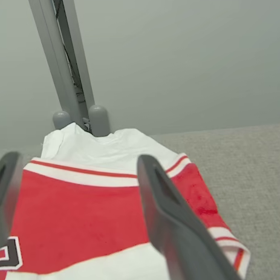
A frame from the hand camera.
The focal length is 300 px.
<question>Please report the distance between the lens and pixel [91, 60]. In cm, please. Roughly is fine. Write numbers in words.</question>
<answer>fifty-five centimetres</answer>
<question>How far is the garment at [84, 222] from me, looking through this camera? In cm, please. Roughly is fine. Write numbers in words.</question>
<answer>twenty-one centimetres</answer>
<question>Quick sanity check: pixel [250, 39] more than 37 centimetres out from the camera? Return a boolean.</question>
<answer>true</answer>
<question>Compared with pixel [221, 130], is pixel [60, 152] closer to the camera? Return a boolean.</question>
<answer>true</answer>
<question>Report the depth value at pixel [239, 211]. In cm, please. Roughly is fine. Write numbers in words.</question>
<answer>twenty-three centimetres</answer>
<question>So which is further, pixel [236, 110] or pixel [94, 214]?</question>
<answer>pixel [236, 110]</answer>
